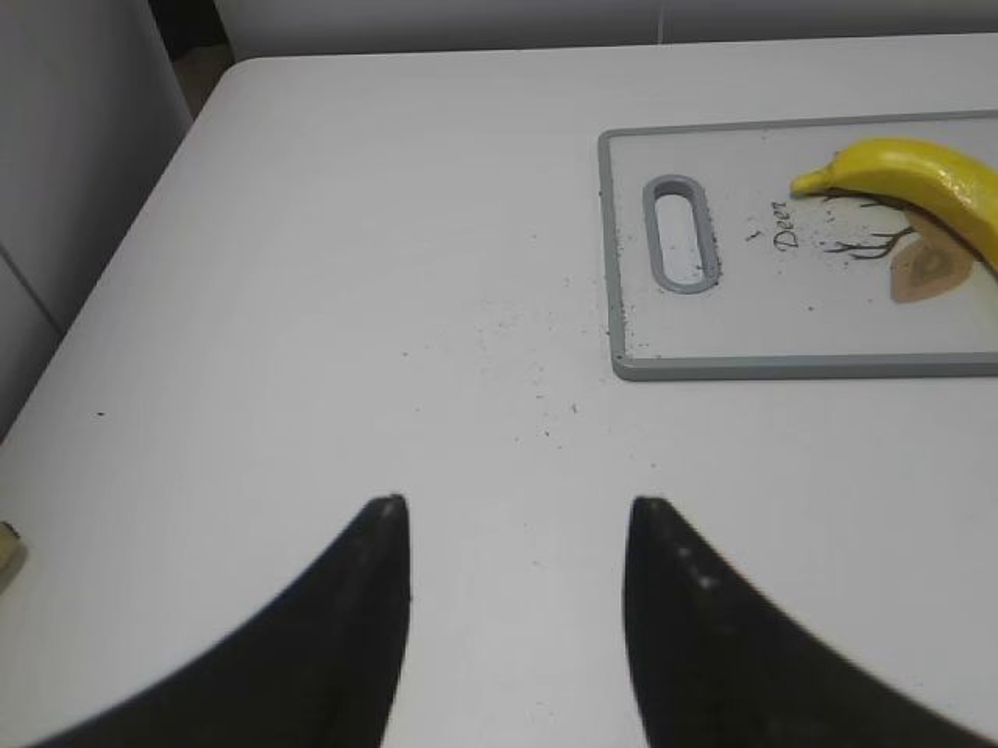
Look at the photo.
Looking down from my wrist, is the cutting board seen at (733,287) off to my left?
no
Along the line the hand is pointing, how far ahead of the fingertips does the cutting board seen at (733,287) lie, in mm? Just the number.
333
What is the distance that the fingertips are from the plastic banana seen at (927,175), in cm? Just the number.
43.9
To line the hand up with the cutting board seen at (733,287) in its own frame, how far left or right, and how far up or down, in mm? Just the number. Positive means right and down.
[130, 50]
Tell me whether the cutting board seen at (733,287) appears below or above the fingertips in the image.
above
